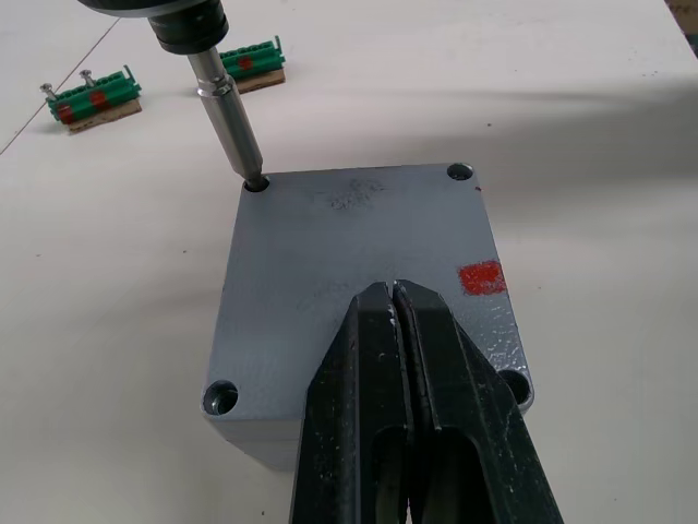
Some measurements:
Input: what is distance of the surface at <215, 490> to the camera
a. 13.1 centimetres b. 21.1 centimetres
Output: a. 13.1 centimetres
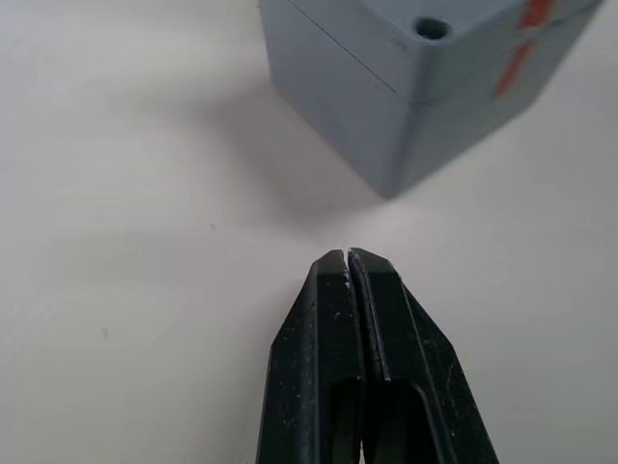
Input: what is distance of the surface at <407, 147> to the camera
a. 5.0 centimetres b. 9.8 centimetres
Output: b. 9.8 centimetres
